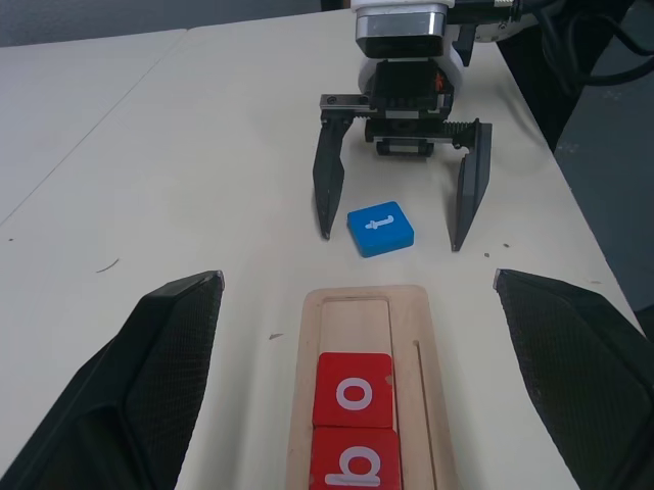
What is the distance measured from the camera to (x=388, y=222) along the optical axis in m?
0.249

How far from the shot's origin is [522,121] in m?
0.328

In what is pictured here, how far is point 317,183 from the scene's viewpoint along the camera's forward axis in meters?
0.256

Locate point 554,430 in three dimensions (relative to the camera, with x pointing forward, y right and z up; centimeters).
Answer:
(7.9, 4.5, -3.6)

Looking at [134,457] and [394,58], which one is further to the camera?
[394,58]

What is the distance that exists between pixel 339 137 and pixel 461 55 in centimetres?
8.9

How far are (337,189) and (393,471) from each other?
0.541ft

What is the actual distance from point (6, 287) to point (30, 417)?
0.352ft

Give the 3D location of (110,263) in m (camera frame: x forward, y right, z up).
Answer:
(0.263, -0.142, -0.011)

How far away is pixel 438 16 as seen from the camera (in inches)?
7.17

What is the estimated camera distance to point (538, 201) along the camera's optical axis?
26.1cm

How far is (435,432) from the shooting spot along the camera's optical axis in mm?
167

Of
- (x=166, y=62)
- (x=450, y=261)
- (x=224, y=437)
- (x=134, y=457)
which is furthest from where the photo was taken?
(x=166, y=62)

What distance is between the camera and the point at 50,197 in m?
0.330

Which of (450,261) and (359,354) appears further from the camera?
(450,261)

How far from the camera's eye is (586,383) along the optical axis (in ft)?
0.229

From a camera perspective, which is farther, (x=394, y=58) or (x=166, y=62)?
(x=166, y=62)

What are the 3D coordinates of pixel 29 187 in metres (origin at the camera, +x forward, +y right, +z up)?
(0.345, -0.259, 0.052)

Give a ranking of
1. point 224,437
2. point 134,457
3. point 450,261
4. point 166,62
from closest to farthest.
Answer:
point 134,457
point 224,437
point 450,261
point 166,62

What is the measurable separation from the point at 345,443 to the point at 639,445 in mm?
115

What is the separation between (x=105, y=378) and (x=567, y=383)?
3.16 inches

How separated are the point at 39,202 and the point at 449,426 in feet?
1.138

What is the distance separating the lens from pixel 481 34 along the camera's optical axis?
251 mm
